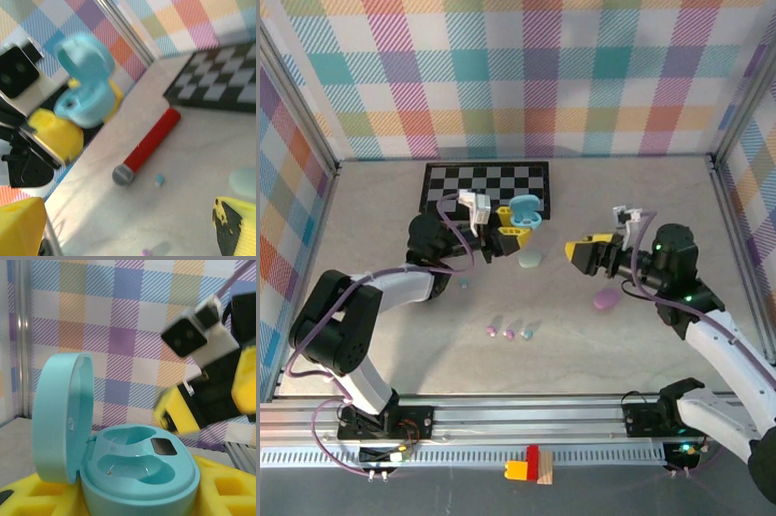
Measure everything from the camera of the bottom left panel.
Of pixel 15,355 and the teal charging case at 140,473, nearest the camera position is the teal charging case at 140,473.
Of pixel 167,371 and pixel 215,372, nearest the camera position is pixel 215,372.
Of pixel 201,498 and pixel 127,431, nearest the camera position is pixel 201,498.
Of pixel 26,378 and pixel 215,395, nearest the camera position is pixel 215,395.
The 3D distance between the teal charging case at 140,473 and pixel 215,395 comes to 7 inches.
The distance of pixel 127,431 from pixel 26,378 is about 30 inches.
The Euclidean distance from pixel 167,371 to pixel 15,355 measures 21 inches.
